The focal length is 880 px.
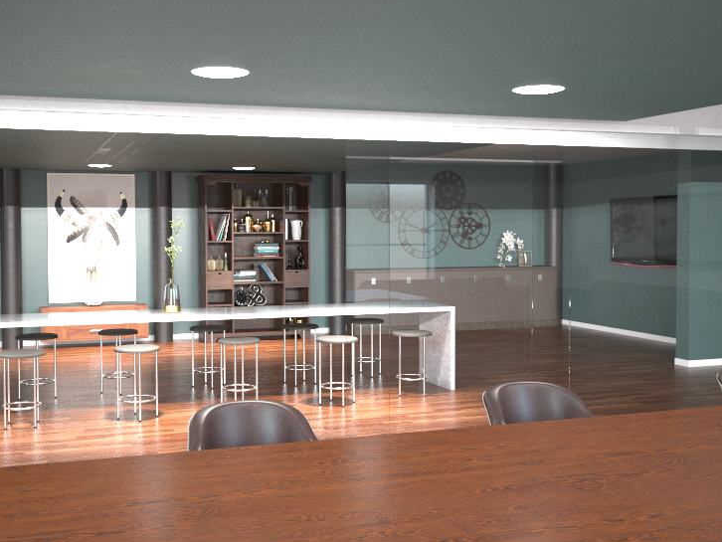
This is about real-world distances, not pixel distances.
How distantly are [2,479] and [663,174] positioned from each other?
493 centimetres

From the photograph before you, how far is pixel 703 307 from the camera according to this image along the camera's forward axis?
20.3ft

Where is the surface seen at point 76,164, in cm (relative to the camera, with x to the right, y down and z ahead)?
(-301, -112, 917)

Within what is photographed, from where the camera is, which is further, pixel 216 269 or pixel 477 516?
pixel 216 269

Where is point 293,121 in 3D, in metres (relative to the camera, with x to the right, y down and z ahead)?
(-0.39, -0.86, 5.03)

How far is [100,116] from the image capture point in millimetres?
4637

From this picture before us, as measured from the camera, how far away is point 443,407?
549cm

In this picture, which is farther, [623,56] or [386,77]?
[386,77]

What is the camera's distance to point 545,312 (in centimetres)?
573

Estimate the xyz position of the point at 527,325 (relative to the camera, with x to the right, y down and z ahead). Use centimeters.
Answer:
(106, 35, 568)

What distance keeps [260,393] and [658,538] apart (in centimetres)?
555

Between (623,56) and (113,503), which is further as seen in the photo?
(623,56)

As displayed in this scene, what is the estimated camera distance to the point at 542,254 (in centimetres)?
570

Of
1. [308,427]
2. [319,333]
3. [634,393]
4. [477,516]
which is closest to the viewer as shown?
[477,516]

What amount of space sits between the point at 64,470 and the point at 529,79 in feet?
8.91

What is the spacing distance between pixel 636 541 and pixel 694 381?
4656 millimetres

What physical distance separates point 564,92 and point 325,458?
2699 mm

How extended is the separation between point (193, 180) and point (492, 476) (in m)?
8.84

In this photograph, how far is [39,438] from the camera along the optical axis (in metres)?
5.64

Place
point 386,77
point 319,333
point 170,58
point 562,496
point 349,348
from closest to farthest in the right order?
point 562,496, point 170,58, point 386,77, point 349,348, point 319,333

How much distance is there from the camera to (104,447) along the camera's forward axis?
5.42 m

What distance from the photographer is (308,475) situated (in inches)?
91.4

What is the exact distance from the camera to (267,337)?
35.7 feet
